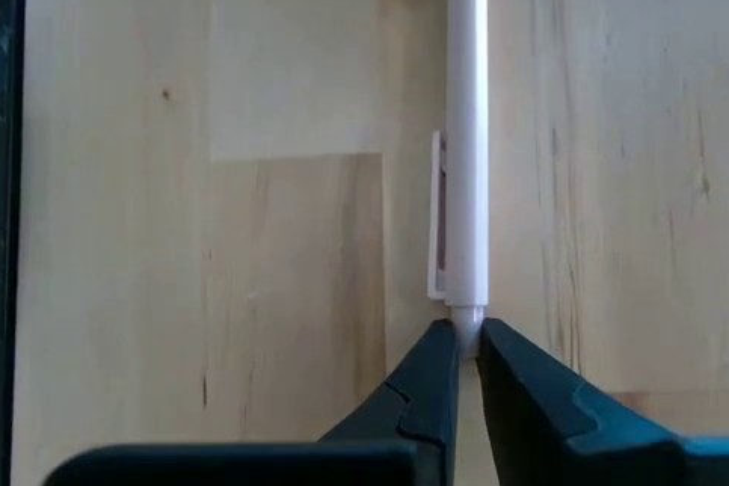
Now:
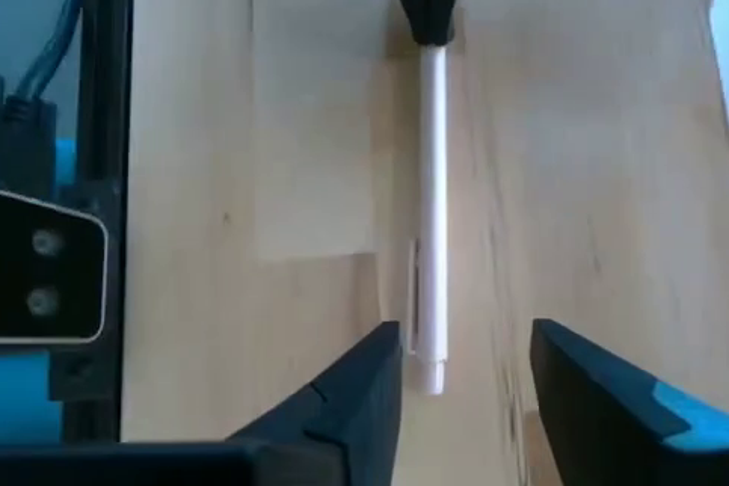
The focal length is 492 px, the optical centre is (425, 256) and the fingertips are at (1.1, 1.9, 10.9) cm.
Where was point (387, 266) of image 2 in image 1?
[396, 170]
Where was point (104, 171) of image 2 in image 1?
out of view
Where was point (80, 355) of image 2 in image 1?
out of view
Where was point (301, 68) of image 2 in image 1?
out of view
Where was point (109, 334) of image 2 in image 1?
out of view
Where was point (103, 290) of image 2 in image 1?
out of view
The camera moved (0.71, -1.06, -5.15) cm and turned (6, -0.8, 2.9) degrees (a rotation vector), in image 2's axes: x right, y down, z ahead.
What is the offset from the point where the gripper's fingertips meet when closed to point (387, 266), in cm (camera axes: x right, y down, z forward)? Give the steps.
Match in image 1: (396, 170)
Lens distortion: small
Without the rotation = (396, 170) rotated by (-6, 0.8, -2.9) degrees = (400, 224)
Disparity in y = 224 − 266 = -42 px
Pixels from centre = 224 − 256 = -32 px
Depth = (focal length × move down − pixels from centre × move ahead) / disparity = (492 × (-1.06) − (-32) × (-5.15)) / (-42) = (-521.52 − 164.8) / (-42) = -686.32 / (-42) = 16.3 cm
Right of the camera = (x − centre x) × depth / focal length = (387 − 425) × 16.3 / 492 = -1.3 cm
Down from the camera = (y − centre y) × depth / focal length = (266 − 256) × 16.3 / 492 = 0.3 cm
From the fingertips = (right, down, depth) − fingertips = (-1.3, 0.3, 16.3) − (1.1, 1.9, 10.9) = (-2.4, -1.6, 5.4) cm
Between the fingers? no
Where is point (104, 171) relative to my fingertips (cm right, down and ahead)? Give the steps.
Match in image 1: out of view, so can't triangulate
Depth ≈ 18.4 cm
Right of the camera = (x − centre x) × depth / focal length = (104 − 425) × 18.4 / 492 = -12.0 cm
Down from the camera = (y − centre y) × depth / focal length = (171 − 256) × 18.4 / 492 = -3.2 cm
From the fingertips = (right, down, depth) − fingertips = (-12.0, -3.2, 18.4) − (1.1, 1.9, 10.9) = (-13.1, -5.1, 7.5) cm
Between the fingers? no
